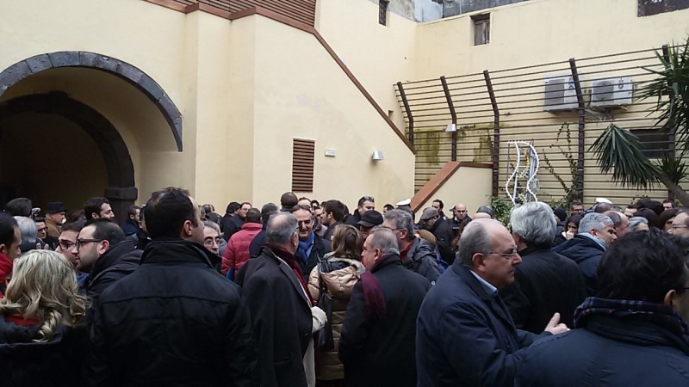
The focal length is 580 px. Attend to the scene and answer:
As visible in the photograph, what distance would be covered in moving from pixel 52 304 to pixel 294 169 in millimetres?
8464

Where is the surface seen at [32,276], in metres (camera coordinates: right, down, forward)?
(-1.35, 0.36, 2.51)

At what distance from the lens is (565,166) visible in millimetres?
14508

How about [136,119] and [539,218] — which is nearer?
[539,218]

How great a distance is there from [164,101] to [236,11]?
2.39 m

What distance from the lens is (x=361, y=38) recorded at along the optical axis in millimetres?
15773

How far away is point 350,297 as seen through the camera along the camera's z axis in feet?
12.4

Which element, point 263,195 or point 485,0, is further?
point 485,0

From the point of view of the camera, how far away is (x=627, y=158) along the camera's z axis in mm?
10594

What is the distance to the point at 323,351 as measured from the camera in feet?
12.8

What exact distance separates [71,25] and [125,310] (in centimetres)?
772

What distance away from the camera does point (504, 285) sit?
8.71ft

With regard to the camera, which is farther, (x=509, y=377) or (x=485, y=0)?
(x=485, y=0)

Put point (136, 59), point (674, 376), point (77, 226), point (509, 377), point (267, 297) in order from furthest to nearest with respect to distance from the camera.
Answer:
point (136, 59) > point (77, 226) > point (267, 297) > point (509, 377) > point (674, 376)

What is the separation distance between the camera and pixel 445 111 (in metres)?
16.6

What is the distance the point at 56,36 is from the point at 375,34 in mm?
9433

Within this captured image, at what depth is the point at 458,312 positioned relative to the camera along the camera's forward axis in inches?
93.0

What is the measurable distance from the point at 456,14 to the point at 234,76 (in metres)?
10.4

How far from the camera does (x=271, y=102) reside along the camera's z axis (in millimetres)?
10492

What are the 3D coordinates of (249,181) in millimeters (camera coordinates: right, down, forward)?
(-1680, -205, 10203)

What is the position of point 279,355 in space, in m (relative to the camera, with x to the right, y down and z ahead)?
(-0.37, 0.91, 3.25)

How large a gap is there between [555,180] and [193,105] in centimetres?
926

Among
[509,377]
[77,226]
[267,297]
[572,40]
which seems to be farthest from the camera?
[572,40]
